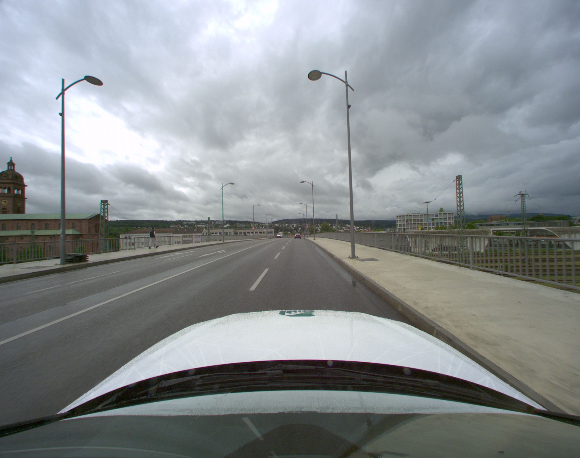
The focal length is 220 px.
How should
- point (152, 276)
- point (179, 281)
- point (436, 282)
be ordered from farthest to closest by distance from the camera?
point (152, 276) → point (179, 281) → point (436, 282)

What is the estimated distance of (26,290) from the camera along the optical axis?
6.37 m

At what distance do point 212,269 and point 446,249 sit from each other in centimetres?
848

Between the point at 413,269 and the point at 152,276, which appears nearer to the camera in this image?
the point at 413,269

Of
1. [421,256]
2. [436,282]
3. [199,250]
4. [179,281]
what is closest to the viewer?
[436,282]

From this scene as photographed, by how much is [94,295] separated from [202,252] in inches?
410

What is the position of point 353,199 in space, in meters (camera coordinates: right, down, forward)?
(2.71, -1.26, 9.89)

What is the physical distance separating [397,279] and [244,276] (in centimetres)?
481

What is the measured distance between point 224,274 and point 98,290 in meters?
3.45

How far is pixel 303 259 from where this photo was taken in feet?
37.2

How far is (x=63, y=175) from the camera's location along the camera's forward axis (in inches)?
396

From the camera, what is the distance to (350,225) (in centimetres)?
984

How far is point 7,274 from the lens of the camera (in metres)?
8.26

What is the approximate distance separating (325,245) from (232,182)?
65.8ft

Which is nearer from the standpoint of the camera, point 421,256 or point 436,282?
point 436,282

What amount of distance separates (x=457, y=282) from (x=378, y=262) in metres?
3.34

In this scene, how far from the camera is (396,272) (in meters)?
6.78

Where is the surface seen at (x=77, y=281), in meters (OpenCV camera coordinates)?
(-7.49, 1.82, 7.49)

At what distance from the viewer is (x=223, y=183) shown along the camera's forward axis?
3206cm

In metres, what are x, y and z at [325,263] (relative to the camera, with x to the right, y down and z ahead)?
(1.45, 1.62, 9.85)

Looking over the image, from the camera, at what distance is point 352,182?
996cm

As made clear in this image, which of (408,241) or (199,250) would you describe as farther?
(199,250)

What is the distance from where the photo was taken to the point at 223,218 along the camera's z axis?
3200 centimetres
